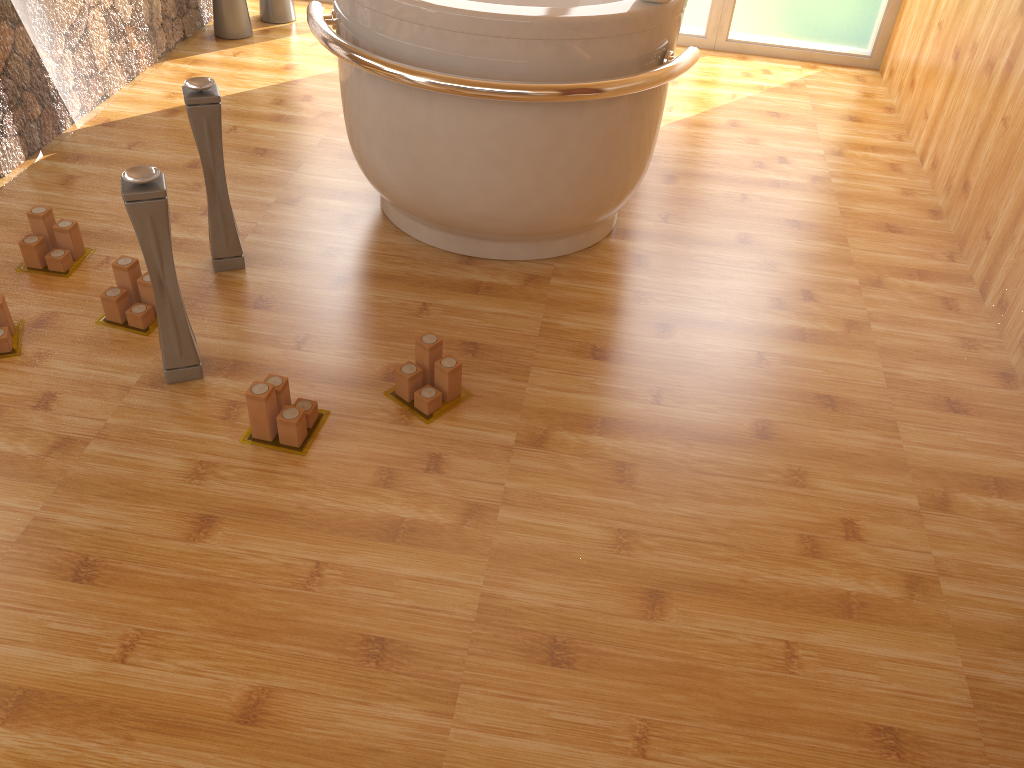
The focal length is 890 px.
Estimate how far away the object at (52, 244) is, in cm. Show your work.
Edge pixels: (20, 250), (90, 250)
Real span ≈ 17.7 cm
Apparent span = 90 − 20 = 70 px
Depth = focal length × real span / apparent span = 890 × 17.7 / 70 = 225.0 cm
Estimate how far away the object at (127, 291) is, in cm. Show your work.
Edge pixels: (129, 256), (129, 328)
Real span ≈ 16.9 cm
Apparent span = 328 − 256 = 72 px
Depth = focal length × real span / apparent span = 890 × 16.9 / 72 = 208.9 cm
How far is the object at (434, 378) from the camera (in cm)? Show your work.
Edge pixels: (442, 339), (395, 401)
Real span ≈ 16.7 cm
Apparent span = √((442 − 395)² + (401 − 339)²) = 78 px
Depth = focal length × real span / apparent span = 890 × 16.7 / 78 = 190.6 cm
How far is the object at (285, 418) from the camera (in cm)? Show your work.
Edge pixels: (245, 394), (329, 412)
Real span ≈ 17.6 cm
Apparent span = √((329 − 245)² + (412 − 394)²) = 86 px
Depth = focal length × real span / apparent span = 890 × 17.6 / 86 = 182.1 cm
